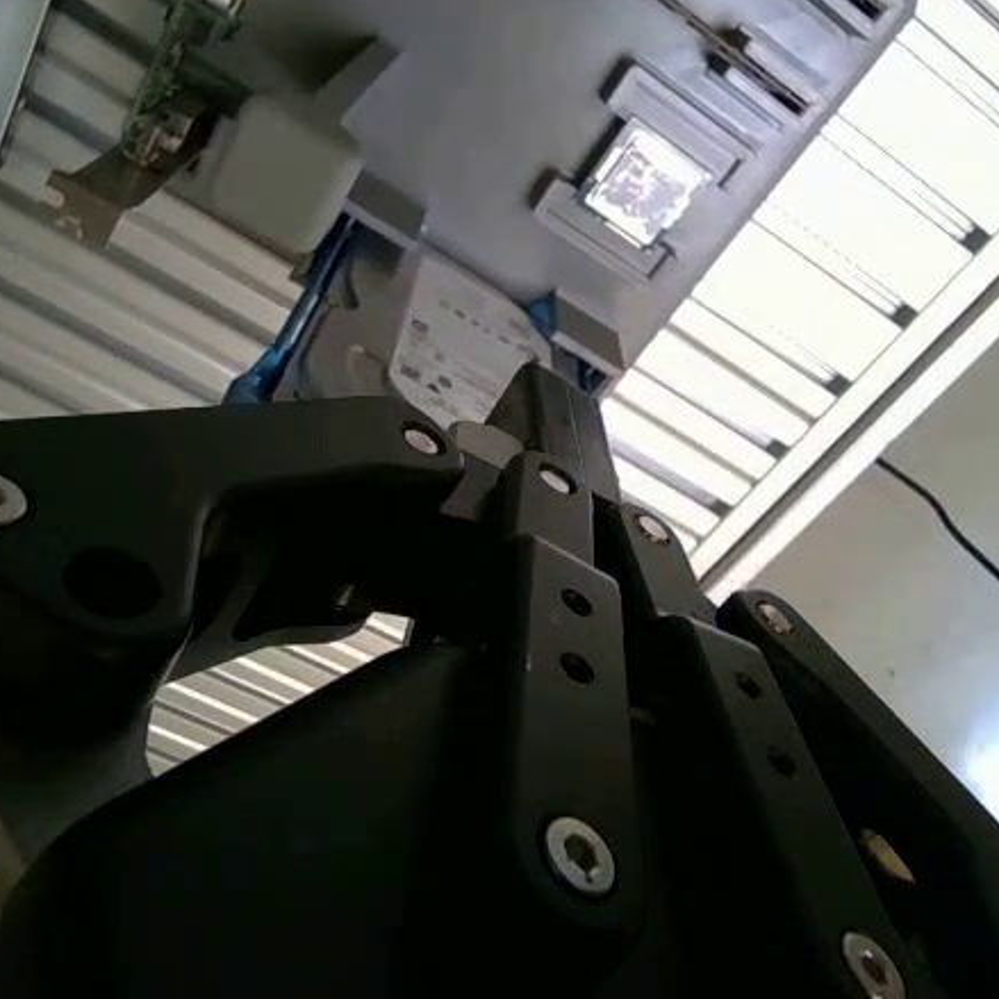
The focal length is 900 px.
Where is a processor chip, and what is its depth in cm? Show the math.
Pixel: (640, 190)
Endpoints: (613, 226), (672, 145)
Span in the image = sqrt((672 - 613)**2 + (226 - 145)**2) = 100 px
Real span ~ 3.5 cm
Depth = focal length * real span / span in the image = 900 * 3.5 / 100 = 31.5 cm
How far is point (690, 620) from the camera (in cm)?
10.1
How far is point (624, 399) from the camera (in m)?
0.398
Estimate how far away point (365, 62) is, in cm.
28.2
